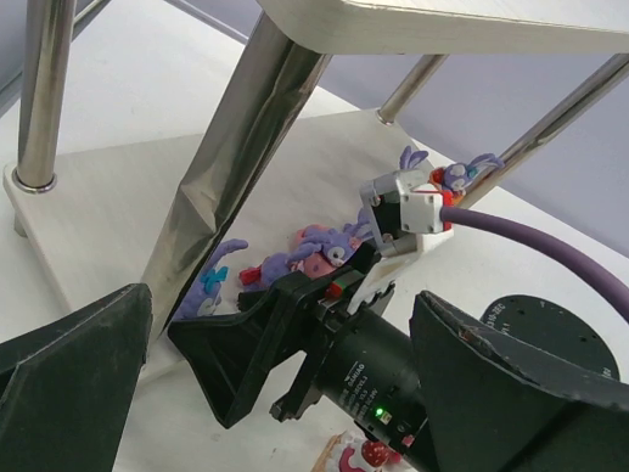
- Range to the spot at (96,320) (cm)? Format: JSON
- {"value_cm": 10.9}
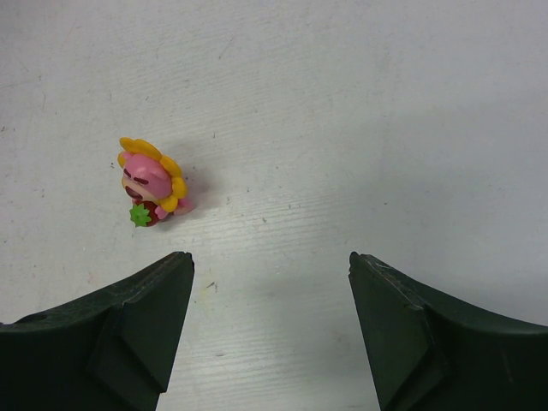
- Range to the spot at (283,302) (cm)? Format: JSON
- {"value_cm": 23.6}
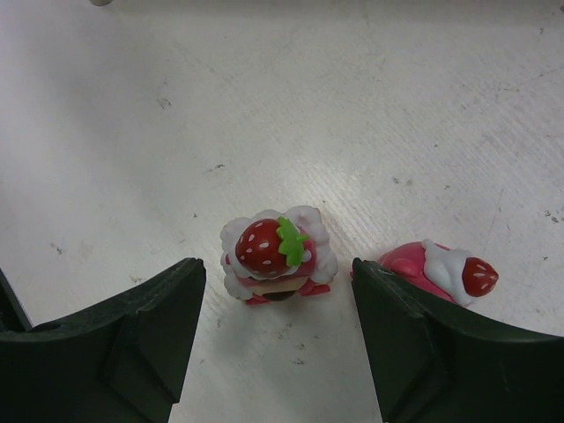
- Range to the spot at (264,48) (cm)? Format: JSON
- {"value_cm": 20.5}
